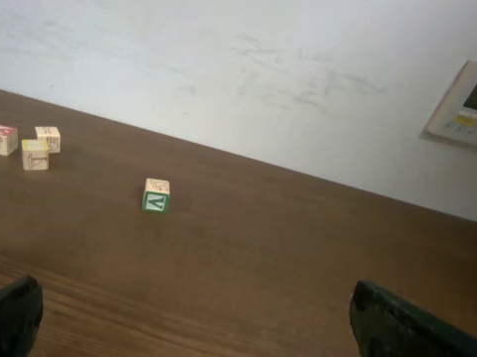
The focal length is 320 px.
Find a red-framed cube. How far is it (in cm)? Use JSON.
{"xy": [0, 139], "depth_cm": 42.7}
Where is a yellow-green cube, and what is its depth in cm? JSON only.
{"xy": [36, 155], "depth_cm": 41.8}
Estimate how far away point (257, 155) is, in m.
0.62
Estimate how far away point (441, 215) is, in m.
0.61
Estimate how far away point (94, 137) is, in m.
0.55
